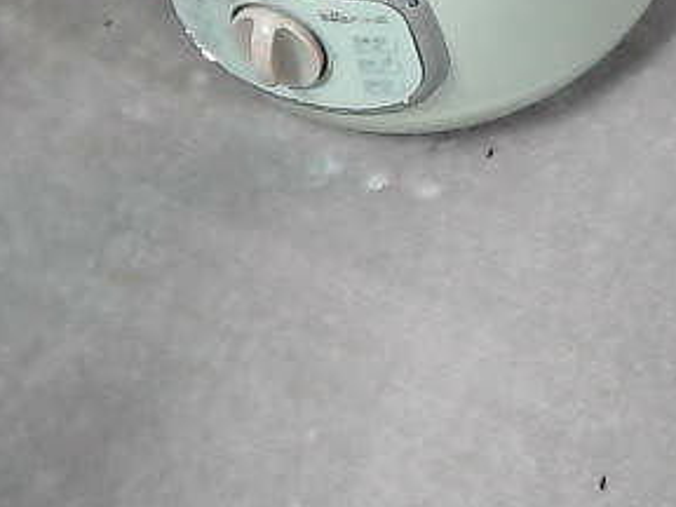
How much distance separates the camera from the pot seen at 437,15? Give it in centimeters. Estimated at 39.8 cm.
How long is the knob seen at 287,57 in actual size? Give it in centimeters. Estimated 3.9 cm.
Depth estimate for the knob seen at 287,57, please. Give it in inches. Somewhere near 16.3 in.
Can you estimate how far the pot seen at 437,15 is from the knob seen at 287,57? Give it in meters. My estimate is 0.062 m.
